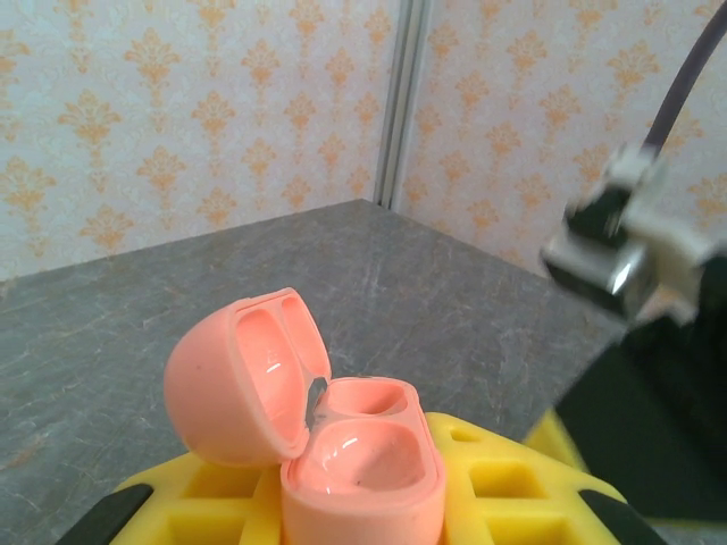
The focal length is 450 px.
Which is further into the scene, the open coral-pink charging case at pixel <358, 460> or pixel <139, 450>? Pixel <139, 450>.
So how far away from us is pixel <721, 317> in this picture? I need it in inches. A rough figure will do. 5 in.
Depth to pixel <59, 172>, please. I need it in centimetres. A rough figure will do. 46 cm.
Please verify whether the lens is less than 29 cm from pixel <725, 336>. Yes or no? Yes.
